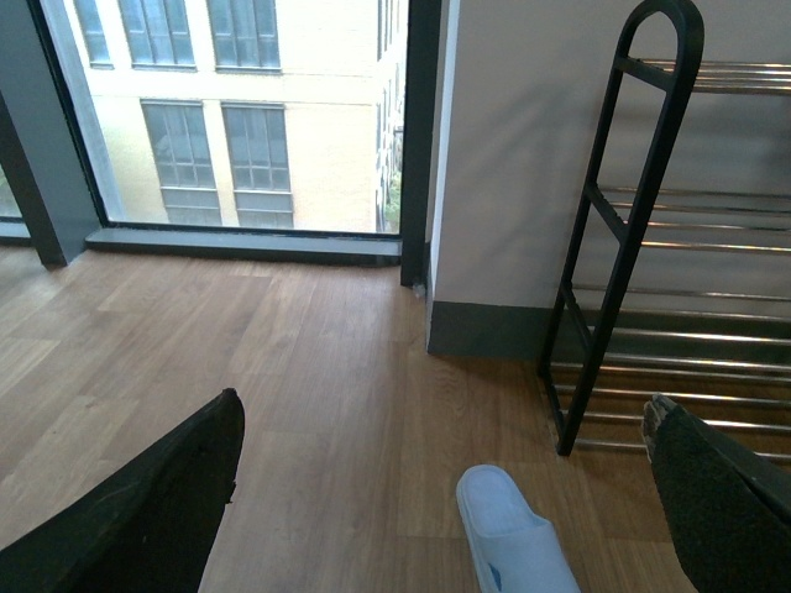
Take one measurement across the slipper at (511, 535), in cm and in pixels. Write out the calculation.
Physical size: about 9.1 cm
Edge pixels: (472, 552), (547, 520)
Size in pixels = sqrt((547 - 472)^2 + (552 - 520)^2) = 82 px
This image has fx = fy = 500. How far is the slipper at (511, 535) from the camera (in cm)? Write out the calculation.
Distance = focal length * physical size / size in pixels = 500 * 9.1 / 82 = 55.5 cm
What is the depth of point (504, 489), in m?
0.555
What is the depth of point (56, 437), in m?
0.747
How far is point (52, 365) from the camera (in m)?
0.895
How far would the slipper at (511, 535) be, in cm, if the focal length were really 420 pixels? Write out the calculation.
Distance = focal length * physical size / size in pixels = 420 * 9.1 / 82 = 46.6 cm
